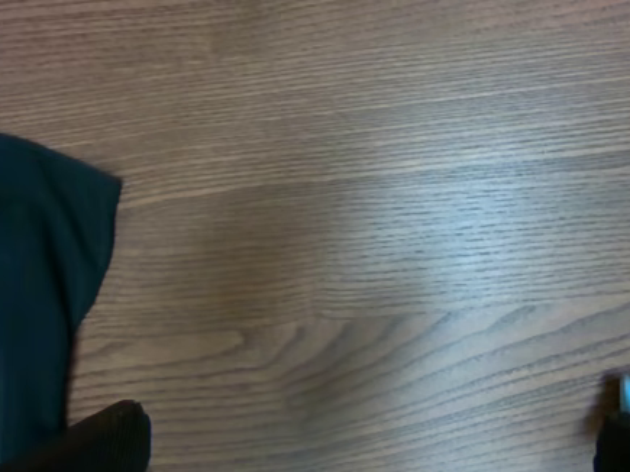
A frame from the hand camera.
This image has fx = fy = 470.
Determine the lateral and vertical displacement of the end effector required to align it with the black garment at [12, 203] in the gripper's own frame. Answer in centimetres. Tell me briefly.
Shift 22.0 cm to the left and 2.1 cm down.
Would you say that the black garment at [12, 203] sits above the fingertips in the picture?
Yes.
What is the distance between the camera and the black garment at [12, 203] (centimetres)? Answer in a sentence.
The black garment at [12, 203] is at a depth of 28.3 cm.
